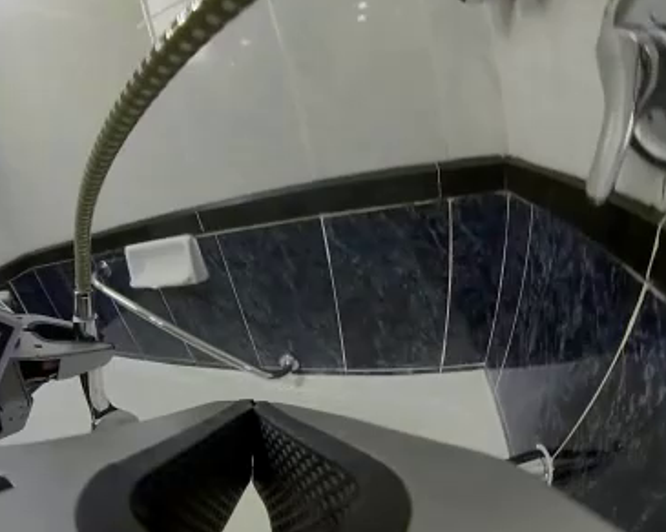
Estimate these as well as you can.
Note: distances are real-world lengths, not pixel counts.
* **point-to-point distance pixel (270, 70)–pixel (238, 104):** 84 mm.
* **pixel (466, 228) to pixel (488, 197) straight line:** 67 mm.
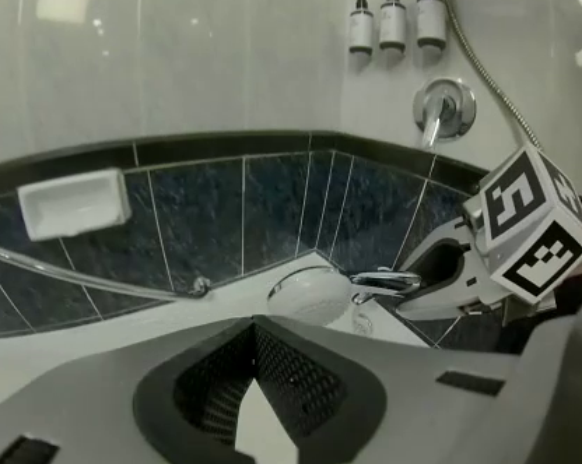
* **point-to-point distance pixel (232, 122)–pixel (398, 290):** 452 mm.
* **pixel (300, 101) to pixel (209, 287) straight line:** 624 mm.
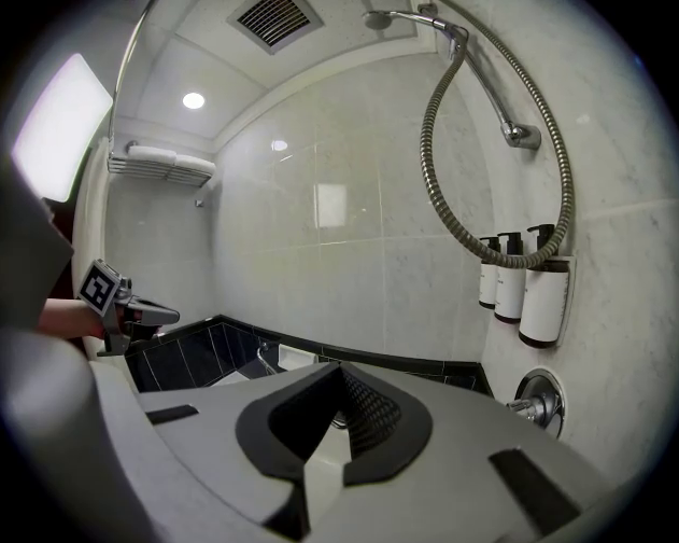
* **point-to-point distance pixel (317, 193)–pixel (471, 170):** 514 mm.
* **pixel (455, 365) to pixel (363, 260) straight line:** 479 mm.
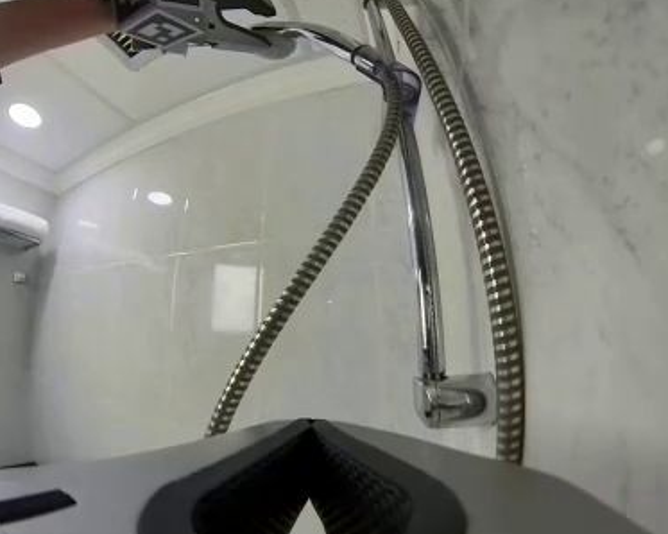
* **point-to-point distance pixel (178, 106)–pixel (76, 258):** 637 mm.
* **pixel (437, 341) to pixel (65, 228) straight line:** 1317 mm.
